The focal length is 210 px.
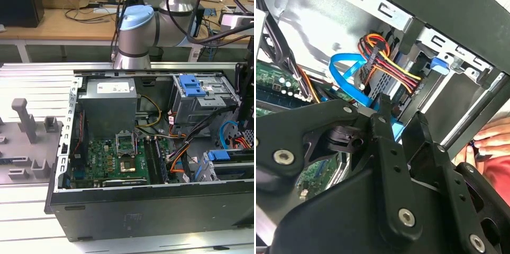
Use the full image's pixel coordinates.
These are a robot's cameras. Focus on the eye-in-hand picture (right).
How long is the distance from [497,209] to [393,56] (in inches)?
7.09

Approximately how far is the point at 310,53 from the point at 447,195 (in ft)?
0.966

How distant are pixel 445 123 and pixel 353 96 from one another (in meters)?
0.140

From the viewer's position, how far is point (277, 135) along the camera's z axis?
7.6 centimetres

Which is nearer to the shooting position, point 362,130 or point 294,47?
point 362,130

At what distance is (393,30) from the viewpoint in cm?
25.2

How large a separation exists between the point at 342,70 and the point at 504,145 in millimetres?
373

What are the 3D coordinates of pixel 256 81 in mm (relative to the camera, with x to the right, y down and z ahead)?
(-183, -65, 301)

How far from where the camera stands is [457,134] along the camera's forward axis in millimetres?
230

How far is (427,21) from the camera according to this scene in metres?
0.146

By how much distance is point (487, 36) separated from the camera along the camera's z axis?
6.37 inches

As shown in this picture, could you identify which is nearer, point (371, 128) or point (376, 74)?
point (371, 128)

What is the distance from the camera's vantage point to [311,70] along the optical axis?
1.060ft

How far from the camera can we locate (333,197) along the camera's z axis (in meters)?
0.069

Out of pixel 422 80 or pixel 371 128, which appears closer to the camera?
pixel 371 128

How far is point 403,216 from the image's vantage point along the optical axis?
67mm

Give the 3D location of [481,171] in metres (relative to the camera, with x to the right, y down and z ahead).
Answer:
(0.259, 0.116, 0.545)

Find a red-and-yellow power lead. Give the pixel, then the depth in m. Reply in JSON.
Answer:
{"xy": [388, 63], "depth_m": 0.182}
